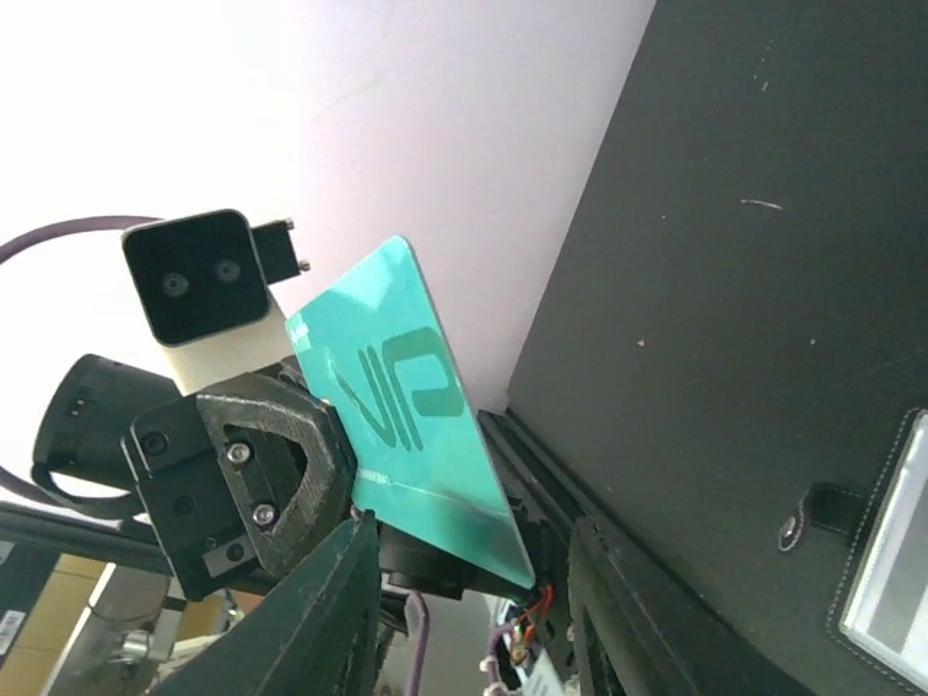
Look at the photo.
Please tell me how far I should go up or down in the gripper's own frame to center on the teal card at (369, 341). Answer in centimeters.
It's 2.8 cm up.
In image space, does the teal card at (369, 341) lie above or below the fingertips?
In the image, the teal card at (369, 341) is above the fingertips.
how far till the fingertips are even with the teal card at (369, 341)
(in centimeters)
The teal card at (369, 341): 2.2 cm.
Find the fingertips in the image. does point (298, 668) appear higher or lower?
In the image, point (298, 668) appears lower than the fingertips.
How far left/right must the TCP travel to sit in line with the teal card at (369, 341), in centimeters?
From here, 1.9 cm to the left.
